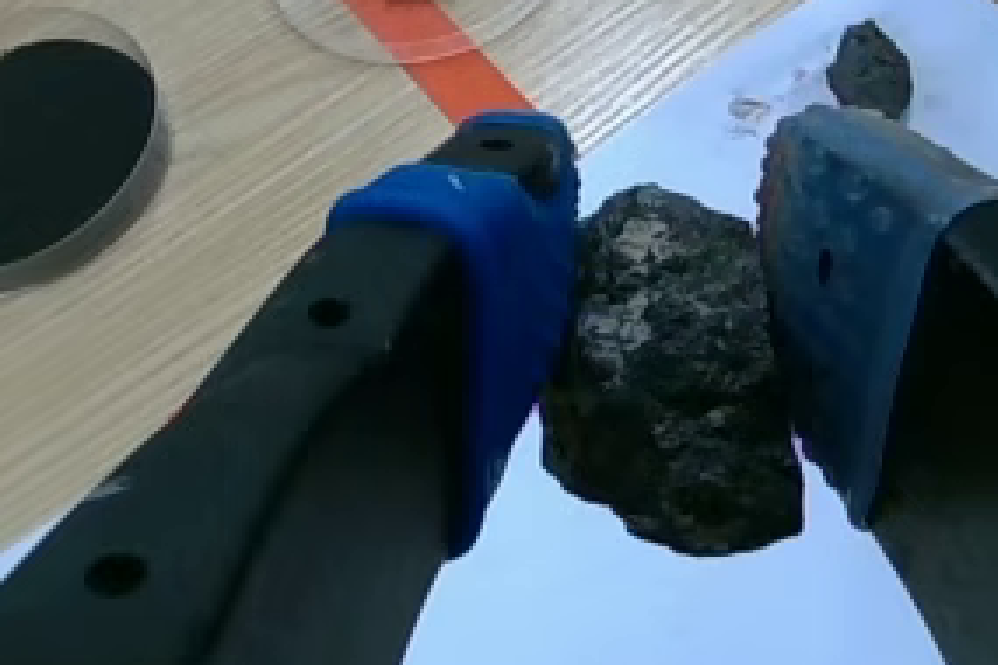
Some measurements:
Edge to edge, how wide is the mineral? I need it in m. Round it.
0.02
What is the length of the mineral at its widest or tallest, whichever is longer? I need it in m. Round it.
0.04
What's the depth of the mineral in this frame? I need it in m. Round it.
0.13
